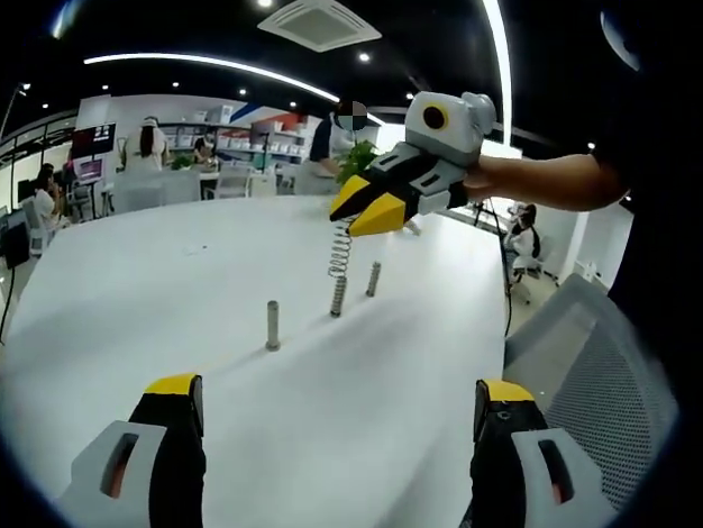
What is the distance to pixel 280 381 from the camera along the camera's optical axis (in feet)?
0.65

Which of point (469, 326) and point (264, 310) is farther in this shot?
point (469, 326)

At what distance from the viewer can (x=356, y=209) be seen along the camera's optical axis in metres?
0.20

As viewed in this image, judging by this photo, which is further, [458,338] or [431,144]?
[458,338]

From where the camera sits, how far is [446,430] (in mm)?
166

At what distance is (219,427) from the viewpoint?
134mm

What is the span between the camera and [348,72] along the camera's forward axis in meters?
3.39

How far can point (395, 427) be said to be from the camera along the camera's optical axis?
0.555 feet

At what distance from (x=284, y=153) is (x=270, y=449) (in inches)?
216.83

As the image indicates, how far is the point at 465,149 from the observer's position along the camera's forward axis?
18.1 cm

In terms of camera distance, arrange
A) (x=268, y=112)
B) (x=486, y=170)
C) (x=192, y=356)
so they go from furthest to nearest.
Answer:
(x=268, y=112), (x=486, y=170), (x=192, y=356)

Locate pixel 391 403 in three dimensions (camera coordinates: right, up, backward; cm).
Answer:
(3.9, -13.2, -19.5)

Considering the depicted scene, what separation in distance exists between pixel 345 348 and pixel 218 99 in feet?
18.13

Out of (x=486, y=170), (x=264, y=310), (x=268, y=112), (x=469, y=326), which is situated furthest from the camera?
(x=268, y=112)

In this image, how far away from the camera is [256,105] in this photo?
406.7cm

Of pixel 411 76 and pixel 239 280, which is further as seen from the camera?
pixel 411 76

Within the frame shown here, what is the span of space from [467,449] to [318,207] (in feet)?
3.54

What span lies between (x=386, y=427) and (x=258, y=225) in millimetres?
639

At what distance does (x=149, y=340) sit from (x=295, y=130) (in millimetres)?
5761

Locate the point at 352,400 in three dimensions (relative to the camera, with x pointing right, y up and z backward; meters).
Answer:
(0.001, -0.126, -0.193)

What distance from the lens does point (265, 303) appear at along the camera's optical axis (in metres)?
0.31

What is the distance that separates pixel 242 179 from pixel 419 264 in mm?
2874

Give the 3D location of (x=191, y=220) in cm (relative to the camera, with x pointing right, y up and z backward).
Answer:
(-50.9, 14.3, -62.6)
